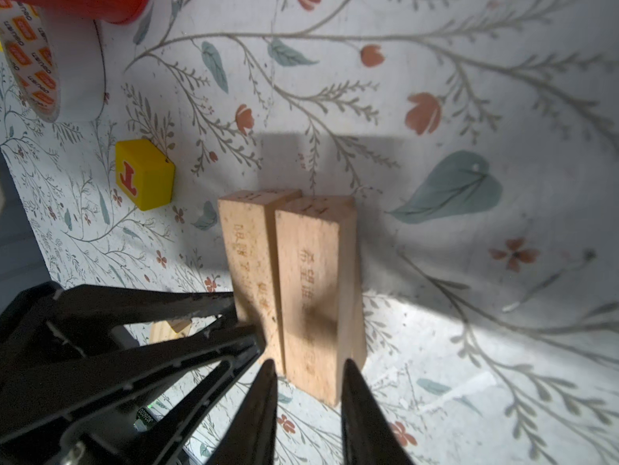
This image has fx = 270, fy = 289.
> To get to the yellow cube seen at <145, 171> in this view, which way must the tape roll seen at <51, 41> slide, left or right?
right
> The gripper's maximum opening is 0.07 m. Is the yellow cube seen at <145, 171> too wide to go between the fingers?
no
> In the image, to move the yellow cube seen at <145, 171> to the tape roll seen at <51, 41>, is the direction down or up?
up
